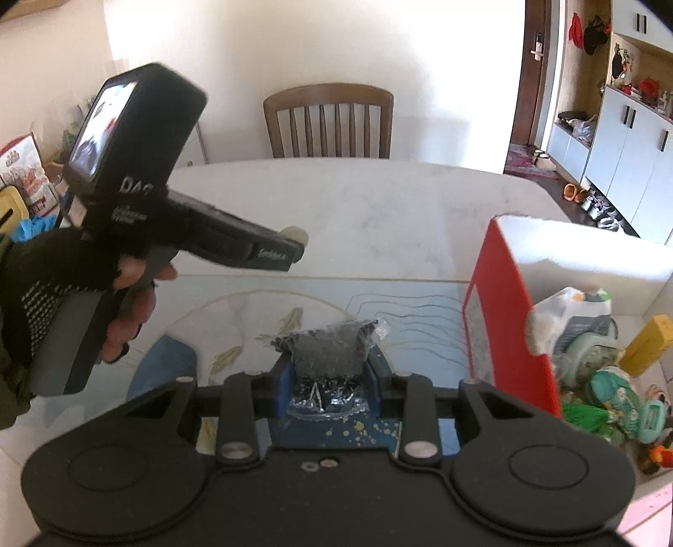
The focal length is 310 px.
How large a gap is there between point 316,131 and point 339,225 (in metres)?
0.85

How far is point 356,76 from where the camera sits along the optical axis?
3.118 ft

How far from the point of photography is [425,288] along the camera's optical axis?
0.32 meters

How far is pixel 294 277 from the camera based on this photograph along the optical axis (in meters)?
0.34

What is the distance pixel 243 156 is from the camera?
3.991 ft

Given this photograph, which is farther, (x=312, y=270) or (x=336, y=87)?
(x=336, y=87)

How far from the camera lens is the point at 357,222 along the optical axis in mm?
398

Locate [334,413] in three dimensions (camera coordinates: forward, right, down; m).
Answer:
(0.139, 0.002, 0.058)

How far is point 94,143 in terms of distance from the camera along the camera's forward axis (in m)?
0.10

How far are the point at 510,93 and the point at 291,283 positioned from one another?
121.0cm

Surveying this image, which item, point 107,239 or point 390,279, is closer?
point 107,239

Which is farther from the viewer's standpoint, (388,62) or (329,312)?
(388,62)

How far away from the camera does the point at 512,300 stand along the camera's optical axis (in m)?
0.18

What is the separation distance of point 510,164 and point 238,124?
218.3 centimetres

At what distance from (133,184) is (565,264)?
324 millimetres

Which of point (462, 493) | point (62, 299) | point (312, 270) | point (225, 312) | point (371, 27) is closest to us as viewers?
point (462, 493)

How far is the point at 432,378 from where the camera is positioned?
0.25 metres

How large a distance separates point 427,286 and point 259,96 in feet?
3.55

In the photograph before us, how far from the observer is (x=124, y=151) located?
3.78 inches

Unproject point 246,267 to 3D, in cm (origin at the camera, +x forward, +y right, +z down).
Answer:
(15.8, -4.3, -1.1)

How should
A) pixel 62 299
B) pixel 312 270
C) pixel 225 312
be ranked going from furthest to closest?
pixel 312 270 > pixel 225 312 > pixel 62 299

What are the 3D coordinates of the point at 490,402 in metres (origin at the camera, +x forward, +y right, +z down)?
(0.080, 0.047, 0.034)

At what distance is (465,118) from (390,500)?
131.4cm
